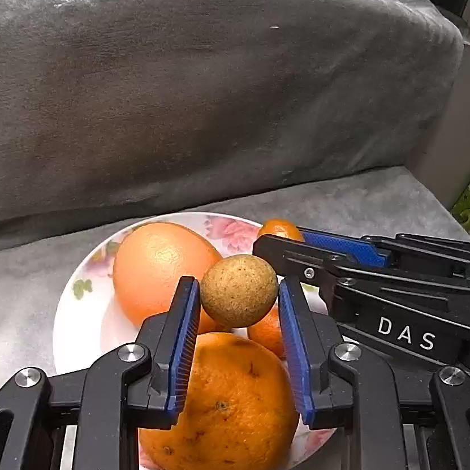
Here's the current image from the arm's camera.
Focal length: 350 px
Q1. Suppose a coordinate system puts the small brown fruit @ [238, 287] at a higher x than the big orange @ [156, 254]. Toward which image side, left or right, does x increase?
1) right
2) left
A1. 1

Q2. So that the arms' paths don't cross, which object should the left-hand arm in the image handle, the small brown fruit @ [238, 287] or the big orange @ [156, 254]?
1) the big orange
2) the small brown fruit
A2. 1

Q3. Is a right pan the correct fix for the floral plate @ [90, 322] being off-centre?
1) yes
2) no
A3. 2

